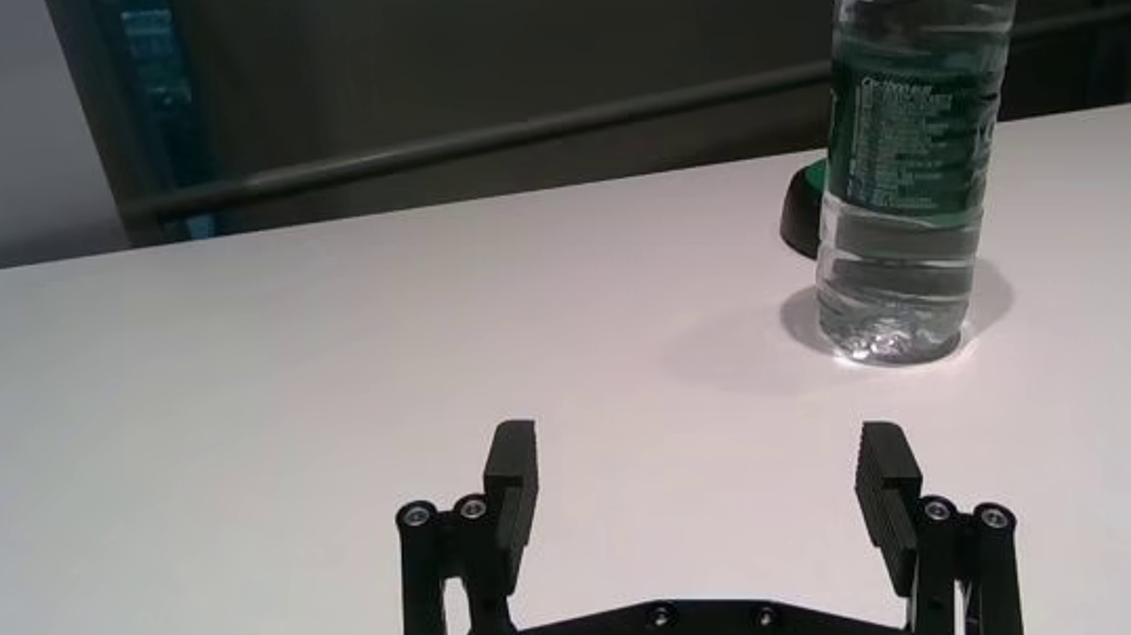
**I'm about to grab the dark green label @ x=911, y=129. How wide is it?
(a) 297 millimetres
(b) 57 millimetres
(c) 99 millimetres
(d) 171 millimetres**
b

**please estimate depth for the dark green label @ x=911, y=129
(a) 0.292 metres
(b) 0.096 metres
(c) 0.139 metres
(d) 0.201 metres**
a

